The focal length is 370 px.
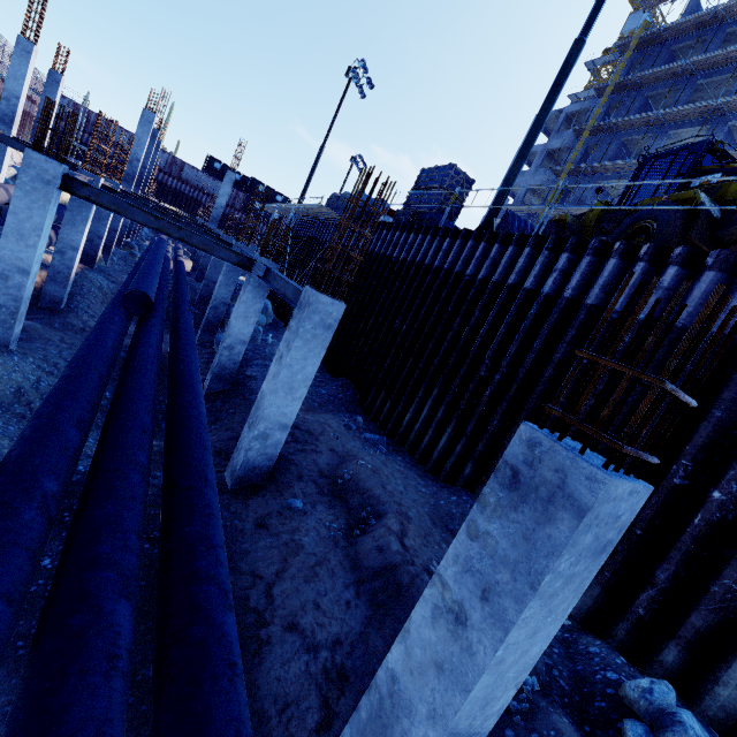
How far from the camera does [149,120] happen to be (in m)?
19.5

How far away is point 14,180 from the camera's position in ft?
85.9

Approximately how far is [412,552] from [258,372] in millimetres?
8708

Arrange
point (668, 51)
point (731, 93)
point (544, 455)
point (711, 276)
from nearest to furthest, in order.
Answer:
1. point (544, 455)
2. point (711, 276)
3. point (731, 93)
4. point (668, 51)

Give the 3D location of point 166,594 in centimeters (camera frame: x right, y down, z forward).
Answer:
(-190, 213, 346)

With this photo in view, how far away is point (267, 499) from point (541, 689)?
4.65 m

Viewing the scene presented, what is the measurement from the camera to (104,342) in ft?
24.4

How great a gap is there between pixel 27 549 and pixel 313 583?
3211mm

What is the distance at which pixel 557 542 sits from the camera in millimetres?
2074

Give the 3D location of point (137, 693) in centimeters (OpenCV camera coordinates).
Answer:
(-237, 334, 379)

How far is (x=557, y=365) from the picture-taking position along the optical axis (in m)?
7.10

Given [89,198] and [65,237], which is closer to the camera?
[89,198]

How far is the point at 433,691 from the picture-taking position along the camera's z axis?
95.4 inches

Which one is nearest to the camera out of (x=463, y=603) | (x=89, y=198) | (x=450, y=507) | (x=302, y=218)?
(x=463, y=603)

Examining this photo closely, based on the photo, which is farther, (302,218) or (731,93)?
(731,93)

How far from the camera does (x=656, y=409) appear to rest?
6.75 ft

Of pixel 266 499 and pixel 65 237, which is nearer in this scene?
pixel 266 499

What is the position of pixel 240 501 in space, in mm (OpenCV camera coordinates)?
(-2249, 2329, 6453)

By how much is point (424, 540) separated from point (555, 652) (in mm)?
2161

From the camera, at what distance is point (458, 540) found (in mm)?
2590

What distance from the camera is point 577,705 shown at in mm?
4223

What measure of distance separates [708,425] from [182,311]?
13.4 meters

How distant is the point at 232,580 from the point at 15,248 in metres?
8.54
